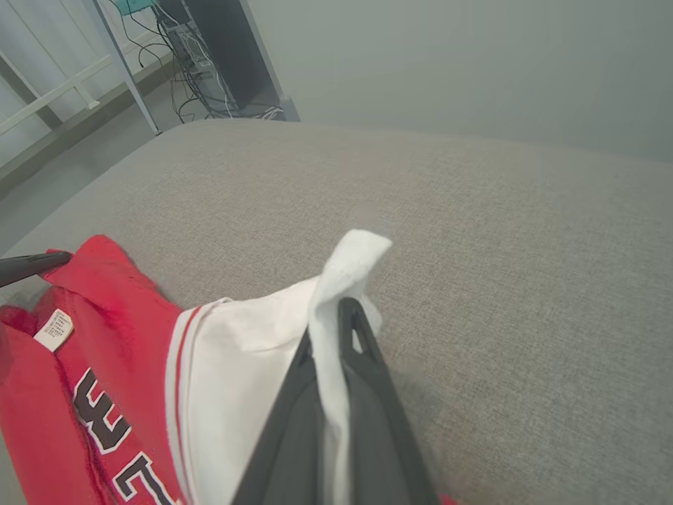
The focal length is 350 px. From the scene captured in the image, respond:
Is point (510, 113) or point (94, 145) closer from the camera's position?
point (510, 113)

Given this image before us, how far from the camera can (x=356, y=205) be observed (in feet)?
0.975

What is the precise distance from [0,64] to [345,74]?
1.428m

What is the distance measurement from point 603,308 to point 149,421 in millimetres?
273

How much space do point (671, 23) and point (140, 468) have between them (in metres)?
0.630

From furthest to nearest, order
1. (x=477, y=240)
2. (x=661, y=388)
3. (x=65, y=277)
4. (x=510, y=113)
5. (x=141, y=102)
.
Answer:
(x=141, y=102), (x=510, y=113), (x=65, y=277), (x=477, y=240), (x=661, y=388)

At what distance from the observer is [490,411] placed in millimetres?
165

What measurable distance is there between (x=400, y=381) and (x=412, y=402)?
0.46 inches

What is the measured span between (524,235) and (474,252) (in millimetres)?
36

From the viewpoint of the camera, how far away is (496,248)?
0.228 metres

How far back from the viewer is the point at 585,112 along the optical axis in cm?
47.0

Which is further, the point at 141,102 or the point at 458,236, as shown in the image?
the point at 141,102

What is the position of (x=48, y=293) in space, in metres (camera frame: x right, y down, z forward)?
(-0.289, 0.041, 0.335)

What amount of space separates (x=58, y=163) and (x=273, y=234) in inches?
59.72

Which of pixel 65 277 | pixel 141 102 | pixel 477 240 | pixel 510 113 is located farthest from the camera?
pixel 141 102

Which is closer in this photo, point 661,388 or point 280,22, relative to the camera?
point 661,388

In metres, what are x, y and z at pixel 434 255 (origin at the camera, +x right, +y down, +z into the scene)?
(0.067, 0.002, 0.236)

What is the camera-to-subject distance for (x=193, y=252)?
1.045 ft

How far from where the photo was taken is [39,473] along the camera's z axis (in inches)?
8.42

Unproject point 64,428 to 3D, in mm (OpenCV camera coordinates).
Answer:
(-186, 121, 227)

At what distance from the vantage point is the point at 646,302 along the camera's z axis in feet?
0.597

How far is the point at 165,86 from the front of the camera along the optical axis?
149.2cm

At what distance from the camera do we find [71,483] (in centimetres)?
20.2
